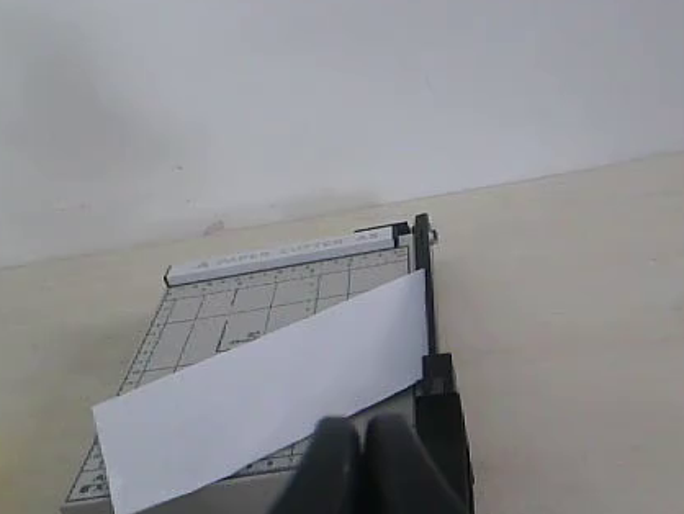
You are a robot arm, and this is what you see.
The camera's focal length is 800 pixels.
The handle at (445,426) or the paper at (262,392), which one's closer?
handle
camera to pixel (637,403) longer than camera to pixel (190,295)?
no
Quick one: depth of pixel (586,81) (cm)?
62.9
I need the depth offset of pixel (673,221) relative to pixel (279,411), please. (in cm)
15.0
Estimate the camera's range to pixel (56,277). (in cm)
72.3
